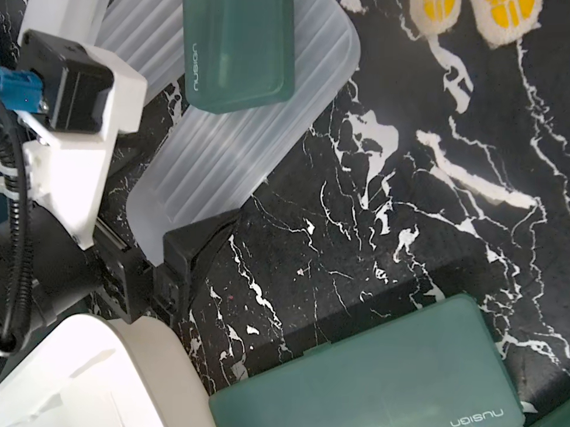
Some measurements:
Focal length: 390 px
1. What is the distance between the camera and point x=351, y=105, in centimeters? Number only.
26.2
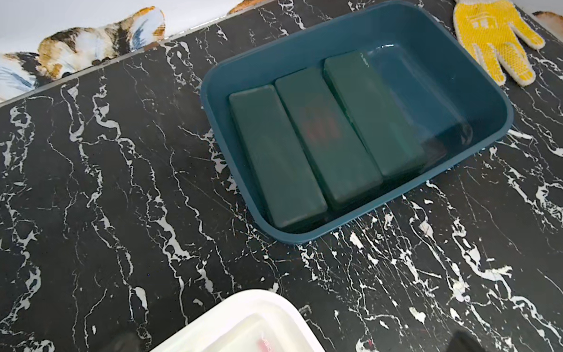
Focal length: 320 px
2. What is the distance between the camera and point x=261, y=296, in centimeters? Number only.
29.2
